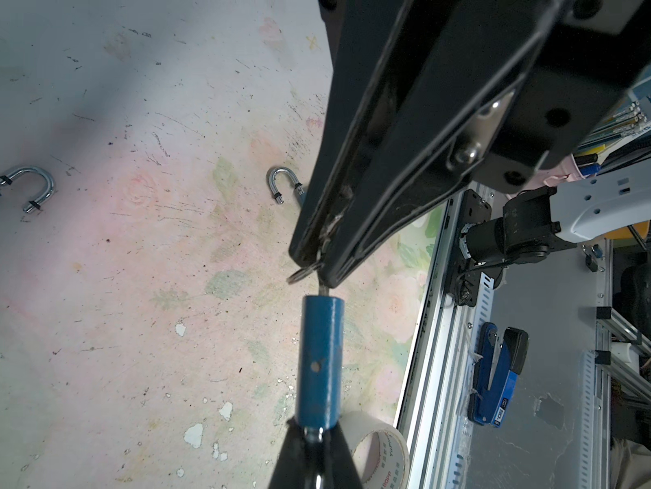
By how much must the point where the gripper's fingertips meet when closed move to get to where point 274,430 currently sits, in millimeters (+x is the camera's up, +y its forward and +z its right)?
(-138, 203, -53)

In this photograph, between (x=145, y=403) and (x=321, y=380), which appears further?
(x=145, y=403)

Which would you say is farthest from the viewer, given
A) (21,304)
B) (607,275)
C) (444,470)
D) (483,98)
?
(607,275)

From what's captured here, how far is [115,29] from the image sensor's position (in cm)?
30.3

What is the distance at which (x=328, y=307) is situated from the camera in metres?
0.078

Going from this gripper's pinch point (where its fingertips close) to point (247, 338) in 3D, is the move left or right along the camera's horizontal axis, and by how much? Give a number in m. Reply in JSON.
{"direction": "left", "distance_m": 0.084}

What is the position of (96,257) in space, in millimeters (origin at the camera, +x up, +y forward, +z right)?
(-12, 251, -220)

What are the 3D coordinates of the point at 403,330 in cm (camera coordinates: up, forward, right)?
(-12.1, 40.7, 11.5)

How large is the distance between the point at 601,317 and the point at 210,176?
0.908m

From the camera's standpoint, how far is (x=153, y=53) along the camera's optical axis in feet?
1.039

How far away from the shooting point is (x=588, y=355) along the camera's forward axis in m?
0.638

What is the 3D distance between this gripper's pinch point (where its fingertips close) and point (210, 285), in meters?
0.238

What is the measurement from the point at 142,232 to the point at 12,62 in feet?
0.592

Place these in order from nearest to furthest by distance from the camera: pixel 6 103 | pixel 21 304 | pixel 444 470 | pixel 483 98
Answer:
pixel 483 98
pixel 21 304
pixel 6 103
pixel 444 470

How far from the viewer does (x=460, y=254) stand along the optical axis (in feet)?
1.587

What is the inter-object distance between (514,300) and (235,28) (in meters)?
0.631

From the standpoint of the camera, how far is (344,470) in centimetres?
6.4

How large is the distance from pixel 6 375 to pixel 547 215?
0.577m

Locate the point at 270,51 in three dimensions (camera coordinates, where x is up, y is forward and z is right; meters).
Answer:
(0.244, 0.392, -0.078)

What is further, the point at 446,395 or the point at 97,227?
the point at 446,395

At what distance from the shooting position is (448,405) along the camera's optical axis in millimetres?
417

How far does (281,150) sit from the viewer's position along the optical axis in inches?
14.53

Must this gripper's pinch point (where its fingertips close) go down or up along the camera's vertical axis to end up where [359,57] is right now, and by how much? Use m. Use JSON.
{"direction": "up", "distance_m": 0.102}

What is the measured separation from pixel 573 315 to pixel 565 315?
0.032 m

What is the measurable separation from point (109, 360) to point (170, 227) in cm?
13.1

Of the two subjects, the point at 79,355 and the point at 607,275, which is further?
the point at 607,275

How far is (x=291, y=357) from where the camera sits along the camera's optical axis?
319 millimetres
